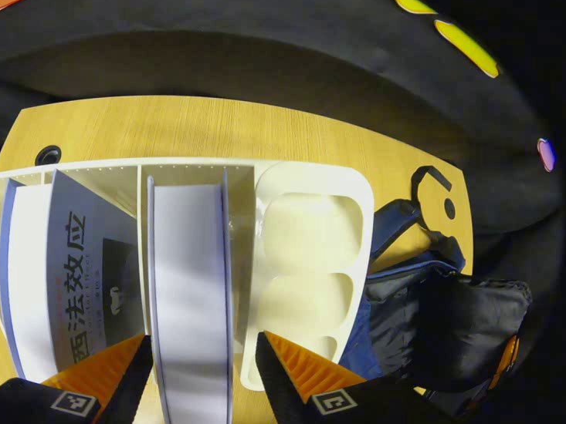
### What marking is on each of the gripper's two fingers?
Each finger has a square black-and-white marker on it.

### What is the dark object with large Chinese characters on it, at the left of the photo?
It is a book.

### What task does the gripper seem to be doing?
Handling books in an organizer

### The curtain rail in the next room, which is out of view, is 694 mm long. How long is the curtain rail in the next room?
The curtain rail in the next room is 694 mm long.

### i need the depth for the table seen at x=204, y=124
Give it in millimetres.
I'd estimate 353 mm.

